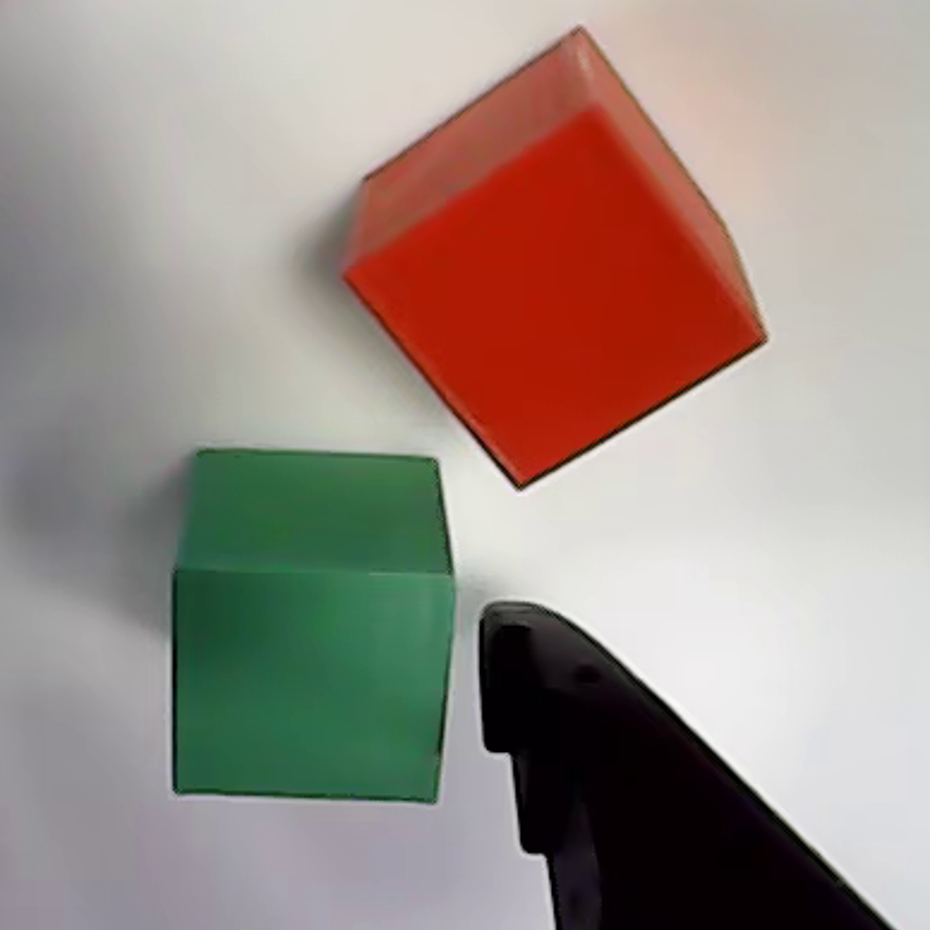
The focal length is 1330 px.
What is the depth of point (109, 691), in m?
0.11
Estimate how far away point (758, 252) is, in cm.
9.6
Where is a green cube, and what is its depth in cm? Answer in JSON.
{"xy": [315, 583], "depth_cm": 9.2}
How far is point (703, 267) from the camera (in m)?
0.08
